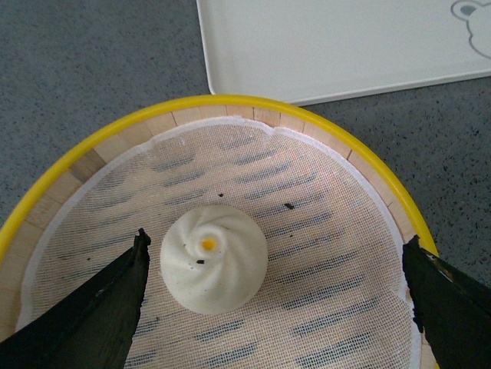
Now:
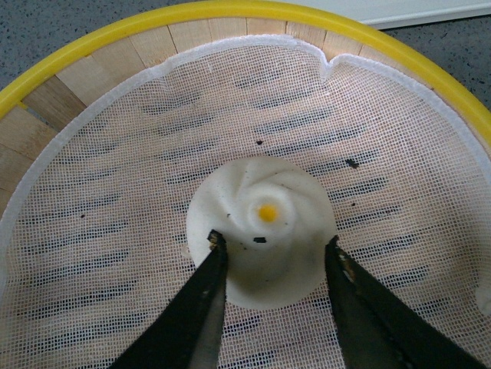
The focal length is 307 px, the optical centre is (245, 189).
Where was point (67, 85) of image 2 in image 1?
[99, 153]
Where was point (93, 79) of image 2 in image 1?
[117, 147]
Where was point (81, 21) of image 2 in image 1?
[100, 100]
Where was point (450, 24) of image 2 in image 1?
[380, 95]
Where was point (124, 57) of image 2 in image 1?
[140, 131]
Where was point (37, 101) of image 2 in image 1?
[77, 165]
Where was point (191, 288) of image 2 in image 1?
on the gripper
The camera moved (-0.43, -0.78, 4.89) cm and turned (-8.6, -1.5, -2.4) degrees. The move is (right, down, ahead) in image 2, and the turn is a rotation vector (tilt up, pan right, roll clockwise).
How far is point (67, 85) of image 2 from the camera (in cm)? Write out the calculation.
Same point in image 1: (99, 153)
Lens distortion: small
With the camera's turn undone = (99, 153) rotated by (8.6, 1.5, 2.4) degrees = (107, 100)
Shift in x = 107 − 67 = 40 px
Pixels from centre = 107 − 245 = -138 px
Depth = (focal length × move right − pixels from centre × move ahead) ÷ shift = (307 × (-0.43) − (-138) × 4.89) ÷ 40 = (-132.01 − (-674.82)) ÷ 40 = 542.81 ÷ 40 = 13.6 cm
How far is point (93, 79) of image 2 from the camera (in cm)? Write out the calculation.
Same point in image 1: (117, 147)
Lens distortion: small
With the camera's turn undone = (117, 147) rotated by (8.6, 1.5, 2.4) degrees = (125, 94)
Shift in x = 125 − 93 = 32 px
Pixels from centre = 125 − 245 = -120 px
Depth = (focal length × move right − pixels from centre × move ahead) ÷ shift = (307 × (-0.43) − (-120) × 4.89) ÷ 32 = (-132.01 − (-586.8)) ÷ 32 = 454.79 ÷ 32 = 14.2 cm
